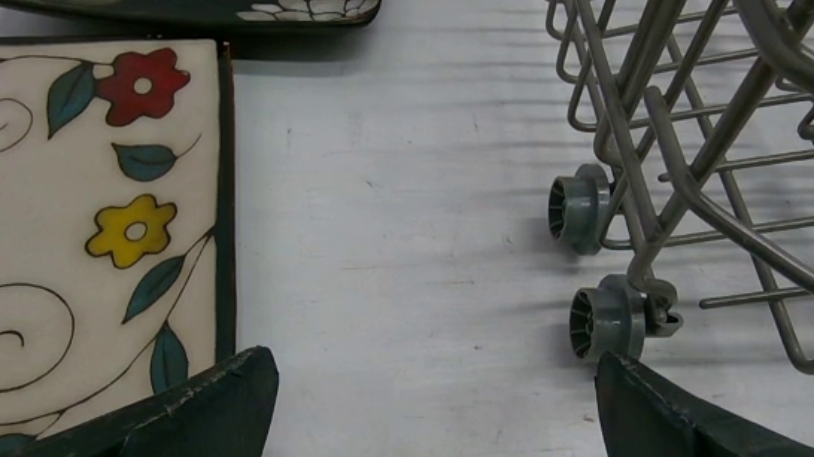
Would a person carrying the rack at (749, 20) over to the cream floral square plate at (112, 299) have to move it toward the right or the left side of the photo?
left
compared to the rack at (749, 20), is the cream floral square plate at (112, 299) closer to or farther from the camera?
farther
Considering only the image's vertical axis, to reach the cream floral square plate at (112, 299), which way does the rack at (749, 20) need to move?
down
